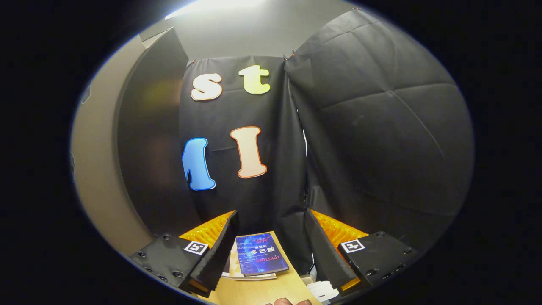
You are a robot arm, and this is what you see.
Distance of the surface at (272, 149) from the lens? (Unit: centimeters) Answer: I'd say 79.6 centimeters.
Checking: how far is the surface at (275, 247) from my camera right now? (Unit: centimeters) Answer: Roughly 43.9 centimeters from the viewpoint.
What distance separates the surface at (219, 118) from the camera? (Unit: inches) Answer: Approximately 27.1 inches.
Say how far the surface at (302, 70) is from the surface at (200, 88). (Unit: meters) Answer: Approximately 0.605 meters.
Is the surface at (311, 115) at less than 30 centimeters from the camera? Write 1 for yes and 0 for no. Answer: 0
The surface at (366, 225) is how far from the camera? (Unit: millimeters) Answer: About 361 millimeters from the camera.
